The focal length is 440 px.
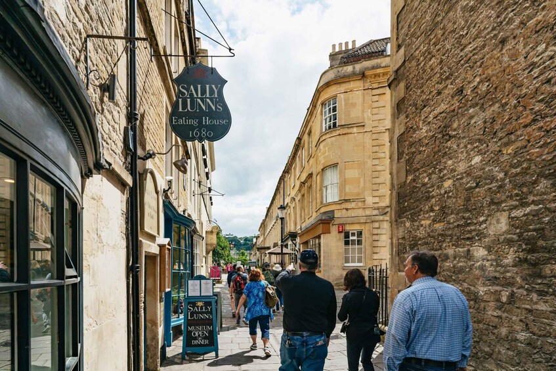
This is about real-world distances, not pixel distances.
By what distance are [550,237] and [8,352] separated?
4.86m

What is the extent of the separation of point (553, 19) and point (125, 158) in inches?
200

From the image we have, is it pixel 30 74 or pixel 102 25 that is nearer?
pixel 30 74

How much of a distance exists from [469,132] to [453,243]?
5.46 ft

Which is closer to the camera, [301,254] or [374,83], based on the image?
[301,254]

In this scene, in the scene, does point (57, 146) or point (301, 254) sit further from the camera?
point (301, 254)

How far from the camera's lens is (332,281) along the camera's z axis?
20594 millimetres

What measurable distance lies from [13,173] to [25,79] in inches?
19.3

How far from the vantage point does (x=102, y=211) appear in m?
4.35

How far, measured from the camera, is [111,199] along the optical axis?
15.5 ft

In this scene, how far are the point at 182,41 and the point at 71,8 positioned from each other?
32.2 ft

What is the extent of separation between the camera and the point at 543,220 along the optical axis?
476 cm

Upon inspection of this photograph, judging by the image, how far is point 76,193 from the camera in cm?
324

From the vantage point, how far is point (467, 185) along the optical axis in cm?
630

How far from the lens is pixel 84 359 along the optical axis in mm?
3586

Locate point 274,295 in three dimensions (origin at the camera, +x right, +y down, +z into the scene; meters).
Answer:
(-0.07, 1.91, 7.70)

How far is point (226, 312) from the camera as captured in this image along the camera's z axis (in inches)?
587

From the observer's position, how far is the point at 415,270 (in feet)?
11.5

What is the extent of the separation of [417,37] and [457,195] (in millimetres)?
3312

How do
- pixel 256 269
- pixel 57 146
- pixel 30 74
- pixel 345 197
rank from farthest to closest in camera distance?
1. pixel 345 197
2. pixel 256 269
3. pixel 57 146
4. pixel 30 74

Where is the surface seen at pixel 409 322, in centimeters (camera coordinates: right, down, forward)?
(98, 102, 329)

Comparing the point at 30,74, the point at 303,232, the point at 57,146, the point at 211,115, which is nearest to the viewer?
the point at 30,74

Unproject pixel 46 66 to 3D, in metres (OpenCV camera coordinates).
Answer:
(-1.20, -0.62, 2.29)
